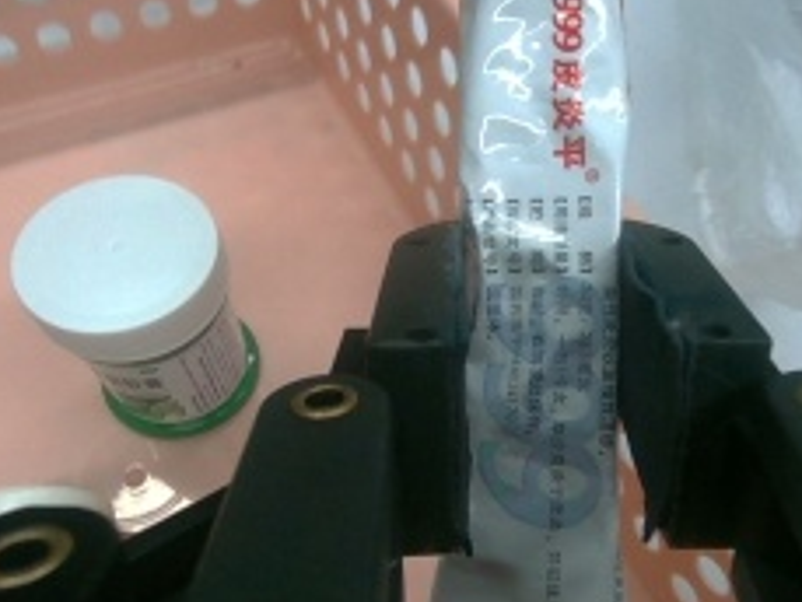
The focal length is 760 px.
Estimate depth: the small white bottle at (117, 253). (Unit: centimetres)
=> Estimated at 15.4 cm.
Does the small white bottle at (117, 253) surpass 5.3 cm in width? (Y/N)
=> N
